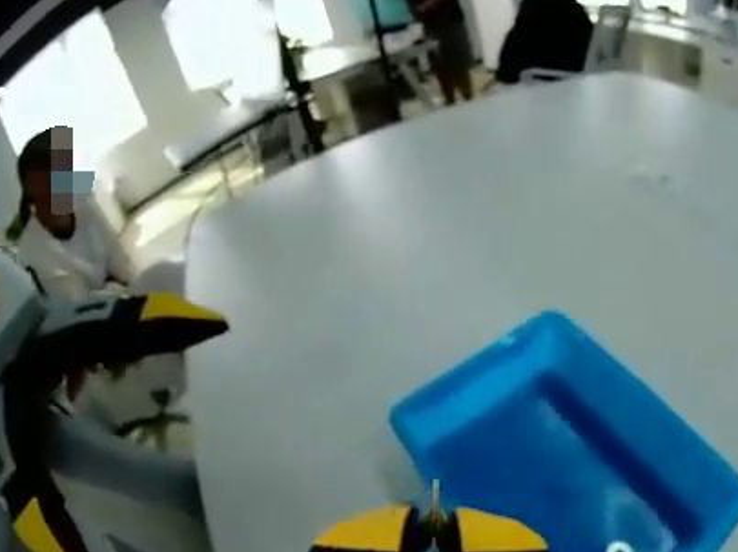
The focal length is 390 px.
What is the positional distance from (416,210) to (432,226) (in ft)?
0.154

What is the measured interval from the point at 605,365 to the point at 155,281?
3.282 ft

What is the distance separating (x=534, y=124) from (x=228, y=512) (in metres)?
0.689

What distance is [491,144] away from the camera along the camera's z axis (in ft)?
1.851

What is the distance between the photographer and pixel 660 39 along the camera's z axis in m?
1.930

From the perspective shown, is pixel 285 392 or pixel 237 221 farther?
pixel 237 221

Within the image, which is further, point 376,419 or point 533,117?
point 533,117

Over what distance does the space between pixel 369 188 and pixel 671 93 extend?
791mm

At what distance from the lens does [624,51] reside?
1274 millimetres

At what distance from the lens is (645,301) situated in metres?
0.261

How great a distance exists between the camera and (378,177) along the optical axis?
0.568 meters

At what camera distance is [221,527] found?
0.740 ft

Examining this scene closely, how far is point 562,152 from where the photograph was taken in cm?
49.3

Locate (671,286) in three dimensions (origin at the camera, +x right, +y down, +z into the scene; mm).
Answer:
(261, 2, 262)

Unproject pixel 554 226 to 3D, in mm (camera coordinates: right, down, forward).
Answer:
(190, -55, 367)

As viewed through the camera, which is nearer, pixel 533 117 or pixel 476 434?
pixel 476 434

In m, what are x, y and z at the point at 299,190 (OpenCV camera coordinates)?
(-0.116, -0.141, 0.622)

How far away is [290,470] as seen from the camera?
248mm

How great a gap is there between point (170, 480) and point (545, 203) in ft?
1.523

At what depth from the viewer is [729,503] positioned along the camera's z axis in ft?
0.323

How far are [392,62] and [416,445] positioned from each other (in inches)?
87.77

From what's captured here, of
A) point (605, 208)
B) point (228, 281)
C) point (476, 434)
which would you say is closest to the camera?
point (476, 434)

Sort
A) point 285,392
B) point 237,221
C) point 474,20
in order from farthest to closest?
point 474,20 > point 237,221 > point 285,392
